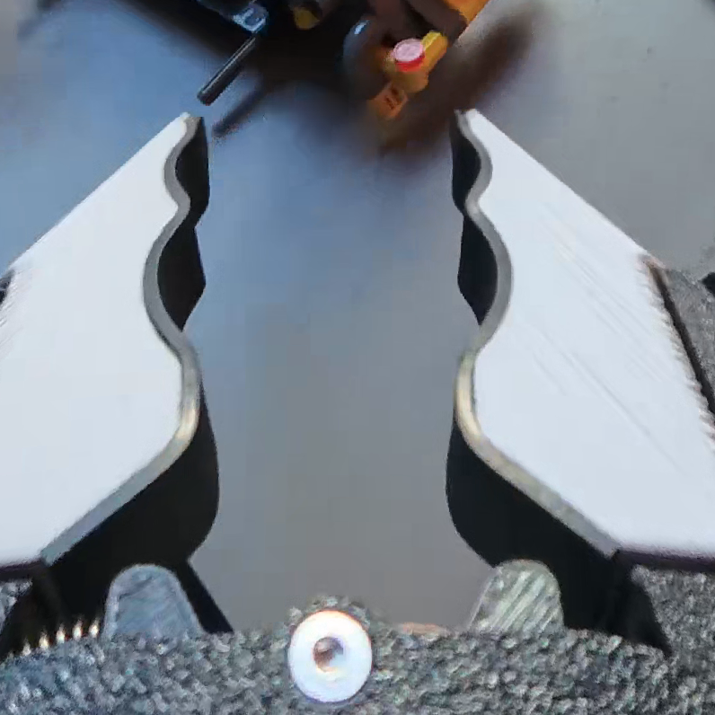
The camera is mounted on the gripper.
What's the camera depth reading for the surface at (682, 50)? In this image, the depth of the surface at (682, 50) is roughly 19.4 centimeters.
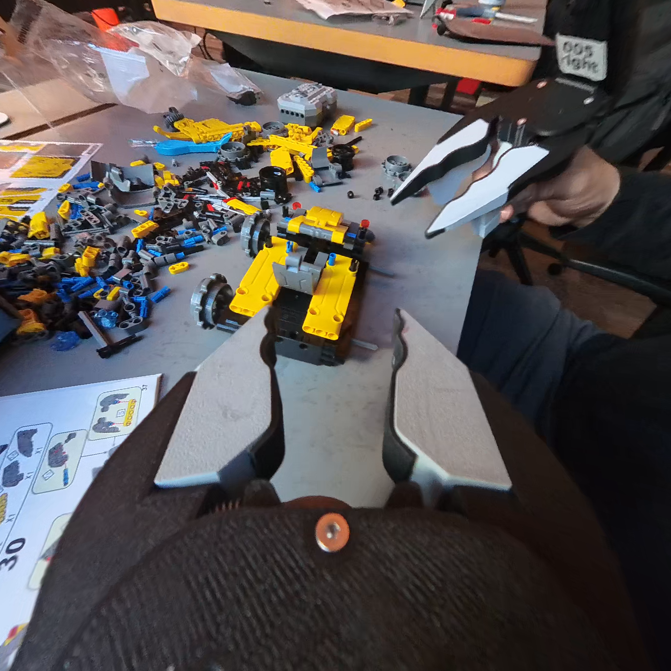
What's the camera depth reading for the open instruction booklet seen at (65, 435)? In this image, the depth of the open instruction booklet seen at (65, 435) is roughly 16.1 centimeters.
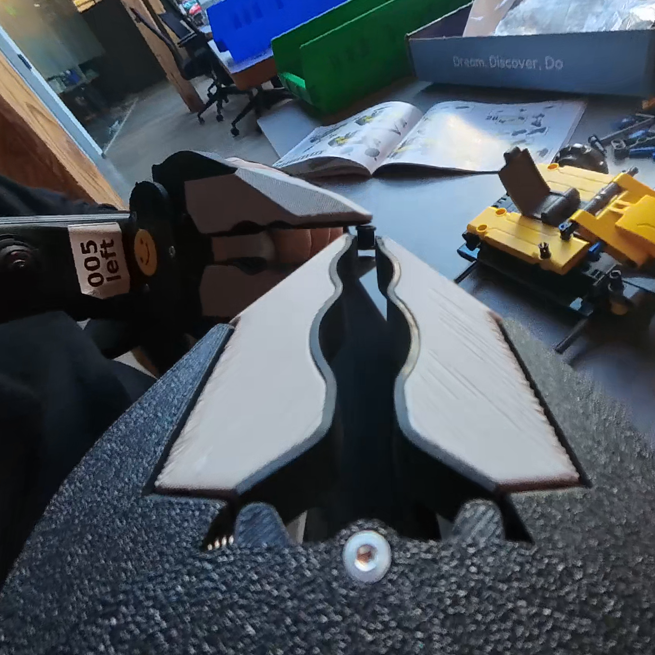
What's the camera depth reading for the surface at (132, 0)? In this image, the depth of the surface at (132, 0) is roughly 397.1 centimeters.
